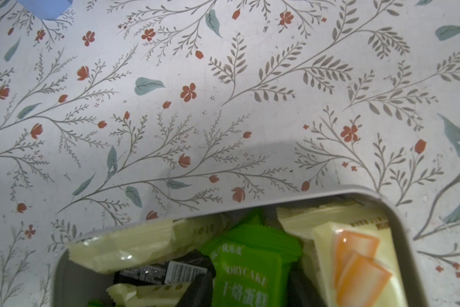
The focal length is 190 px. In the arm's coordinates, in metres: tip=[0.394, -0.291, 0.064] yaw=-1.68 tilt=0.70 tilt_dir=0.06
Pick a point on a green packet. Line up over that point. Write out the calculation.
Green packet: at (247, 303)
Spot straight below the gripper: (246, 282)
Gap right in the image ≈ 0.002 m
Gap up in the image ≈ -0.004 m
Image right, in the arm's axes = (cos(yaw), sin(yaw)) = (cos(-1.68), sin(-1.68)) = (-0.109, -0.994)
Image up, in the arm's axes = (-sin(yaw), cos(yaw)) = (0.994, -0.109)
Move = gap right × image right + gap up × image up = 0.002 × (-0.109, -0.994) + (-0.004) × (0.994, -0.109) = (-0.004, -0.002) m
New position = tip + move = (0.394, -0.291) + (-0.004, -0.002) = (0.390, -0.293) m
Length of the move = √((-0.004)² + (-0.002)²) = 0.004 m
Lined up before the move (within 0.02 m)? 0.004 < 0.02, so yes
